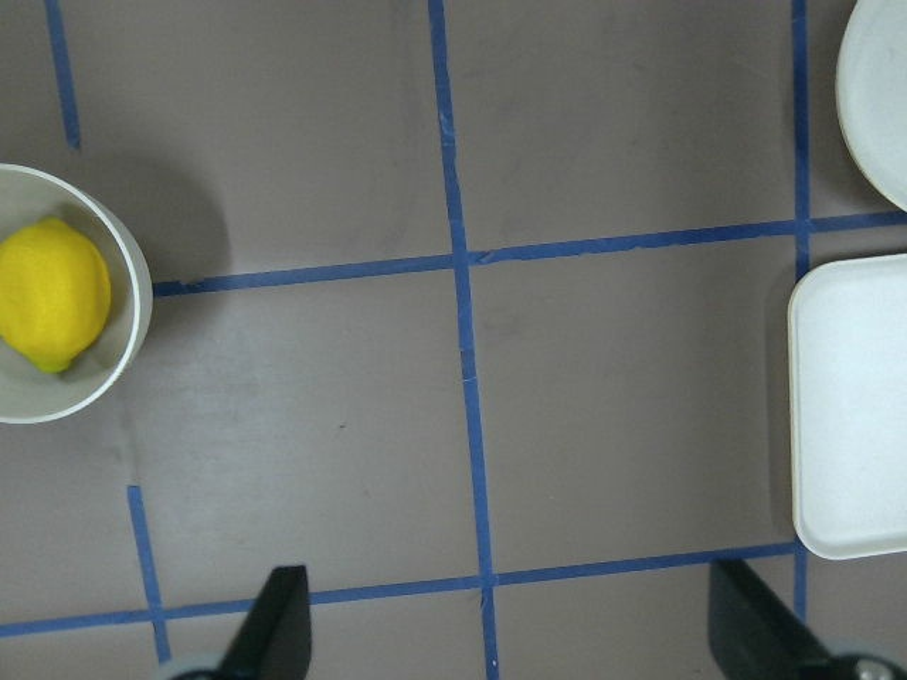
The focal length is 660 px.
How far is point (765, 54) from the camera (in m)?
0.433
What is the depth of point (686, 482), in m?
0.483
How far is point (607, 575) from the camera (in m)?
0.494
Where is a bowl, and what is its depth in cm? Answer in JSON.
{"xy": [33, 194], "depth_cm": 41.7}
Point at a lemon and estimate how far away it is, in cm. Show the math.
Pixel: (54, 279)
Endpoints: (55, 218), (55, 371)
Size in pixels = 371 - 218 = 153 px
Real size: about 9.5 cm
Depth = focal length * real size / size in pixels = 660 * 9.5 / 153 = 41.0 cm
